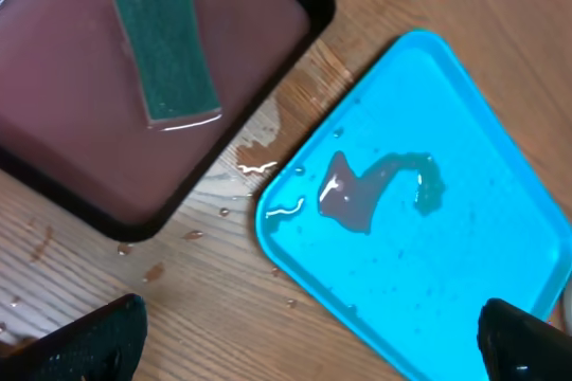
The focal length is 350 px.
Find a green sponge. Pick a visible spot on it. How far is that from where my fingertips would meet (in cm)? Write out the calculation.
Where the fingertips would meet: at (308, 313), depth ~ 9.5 cm
Green sponge: at (168, 64), depth ~ 25.3 cm
Ahead = object depth - fingertip depth = 25.3 - 9.5 = 15.8 cm
Right of the fingertips ~ -10.5 cm
Down from the fingertips ~ -12.8 cm
Straight-line distance = sqrt(ahead**2 + right**2 + down**2) = sqrt(15.8**2 + (-10.5)**2 + (-12.8)**2) = 22.9 cm
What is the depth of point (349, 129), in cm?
35.0
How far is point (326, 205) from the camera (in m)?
0.34
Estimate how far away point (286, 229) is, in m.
0.33
